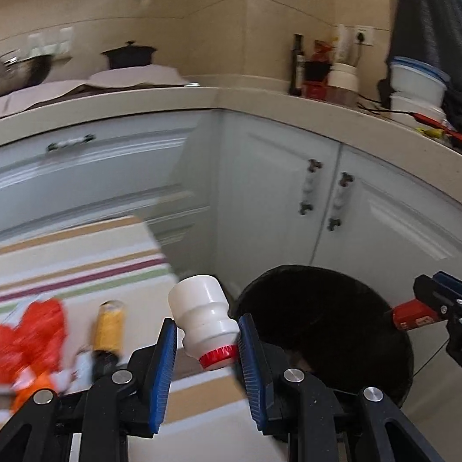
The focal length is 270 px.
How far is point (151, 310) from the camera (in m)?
0.247
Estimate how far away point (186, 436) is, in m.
0.154
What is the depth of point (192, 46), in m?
0.851
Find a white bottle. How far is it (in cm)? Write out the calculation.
Pixel: (201, 316)
Edges: (182, 330), (229, 314)
Apparent size = sqrt((229 - 182)^2 + (330 - 314)^2) = 50 px
True size: about 2.1 cm
Depth = focal length * true size / apparent size = 270 * 2.1 / 50 = 11.3 cm
